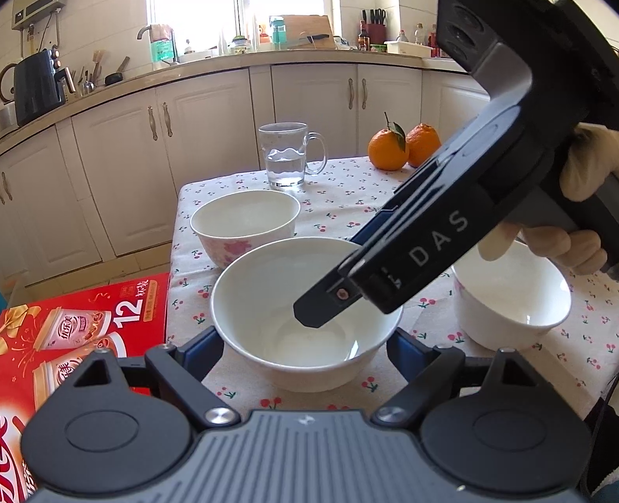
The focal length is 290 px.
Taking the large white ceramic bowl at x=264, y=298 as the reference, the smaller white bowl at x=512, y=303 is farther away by 3.0 cm.
